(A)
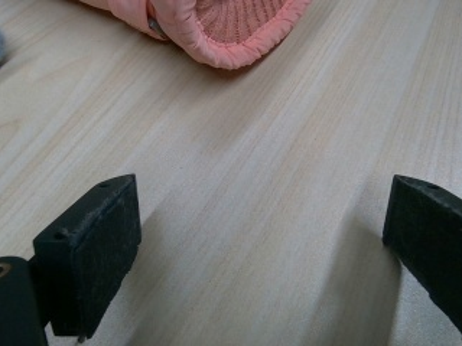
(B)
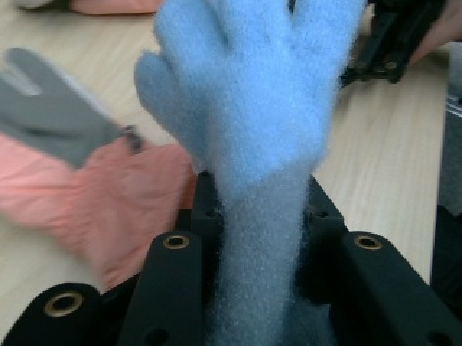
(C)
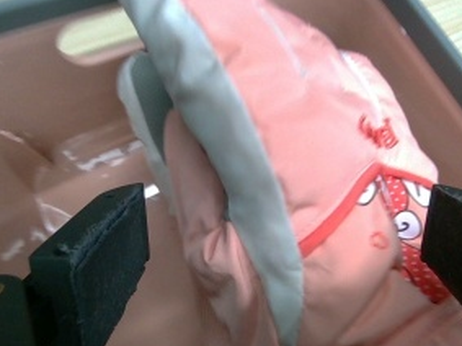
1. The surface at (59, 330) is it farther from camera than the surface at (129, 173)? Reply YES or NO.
NO
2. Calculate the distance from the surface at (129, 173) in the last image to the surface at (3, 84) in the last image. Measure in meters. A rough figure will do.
0.07 metres
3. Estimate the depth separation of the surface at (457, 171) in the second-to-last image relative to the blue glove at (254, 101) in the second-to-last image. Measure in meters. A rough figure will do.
0.90 metres
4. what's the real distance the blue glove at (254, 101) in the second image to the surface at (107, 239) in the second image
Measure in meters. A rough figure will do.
0.11 metres
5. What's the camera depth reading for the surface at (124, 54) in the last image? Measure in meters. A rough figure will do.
0.16 metres
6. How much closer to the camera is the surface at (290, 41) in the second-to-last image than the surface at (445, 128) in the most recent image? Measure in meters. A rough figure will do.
0.06 metres
